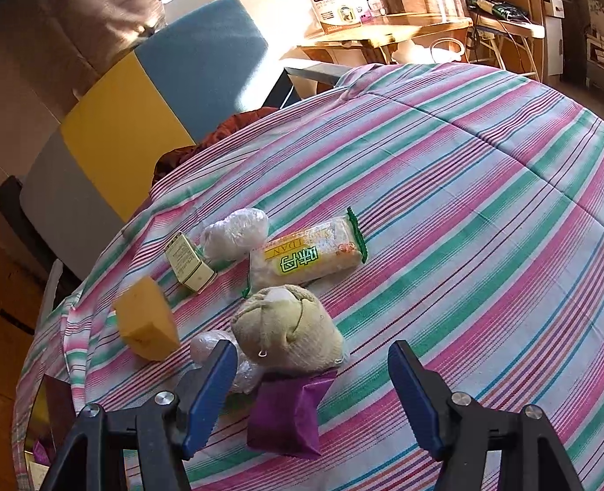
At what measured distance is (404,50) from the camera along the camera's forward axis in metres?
0.692

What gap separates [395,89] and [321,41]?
0.626 metres

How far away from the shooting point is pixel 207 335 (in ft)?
0.594

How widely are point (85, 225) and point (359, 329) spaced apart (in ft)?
3.461

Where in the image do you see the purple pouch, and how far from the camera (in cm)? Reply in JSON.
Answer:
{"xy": [289, 415], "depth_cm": 13.0}

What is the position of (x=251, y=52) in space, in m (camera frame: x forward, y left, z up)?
(0.711, 0.167, 0.630)

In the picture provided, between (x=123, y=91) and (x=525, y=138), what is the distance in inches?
39.22

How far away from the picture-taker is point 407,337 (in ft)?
0.537

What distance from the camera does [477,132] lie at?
9.92 inches

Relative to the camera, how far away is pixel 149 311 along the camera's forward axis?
8.60 inches

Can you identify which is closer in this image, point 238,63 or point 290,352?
point 290,352

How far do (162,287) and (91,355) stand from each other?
6.54 inches

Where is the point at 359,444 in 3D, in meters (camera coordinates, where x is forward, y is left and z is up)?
(0.131, -0.034, -0.121)

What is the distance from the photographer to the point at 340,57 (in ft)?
2.497

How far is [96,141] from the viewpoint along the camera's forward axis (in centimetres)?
66.9

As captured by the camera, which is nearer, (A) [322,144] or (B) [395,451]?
(B) [395,451]

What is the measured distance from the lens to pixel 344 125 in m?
0.353

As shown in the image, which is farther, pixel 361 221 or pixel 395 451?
pixel 361 221
